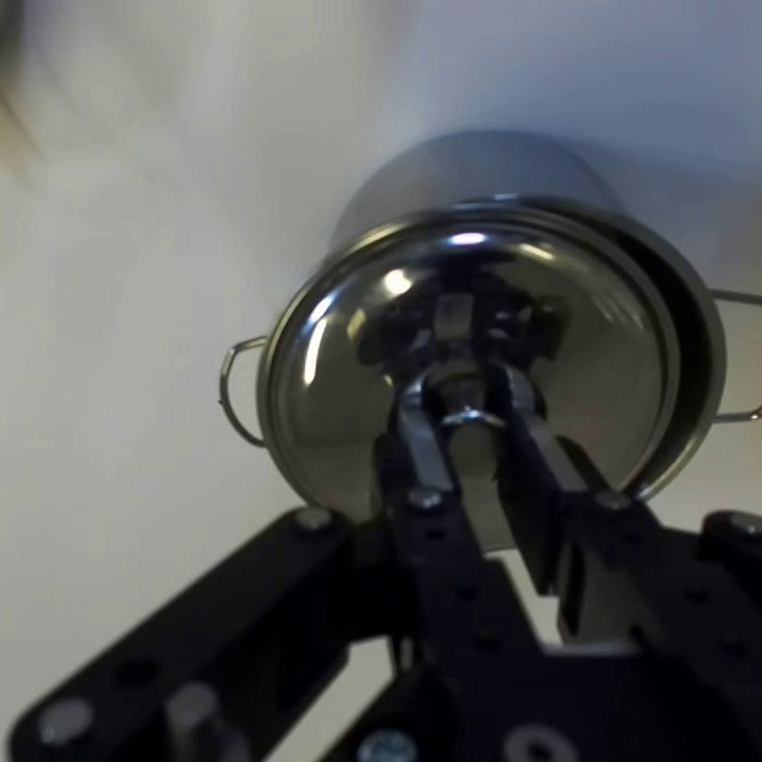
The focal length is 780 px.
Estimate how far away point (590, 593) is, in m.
0.12
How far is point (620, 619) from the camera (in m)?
0.11
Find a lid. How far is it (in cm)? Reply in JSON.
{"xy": [497, 278], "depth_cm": 16.6}
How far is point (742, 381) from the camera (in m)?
0.25
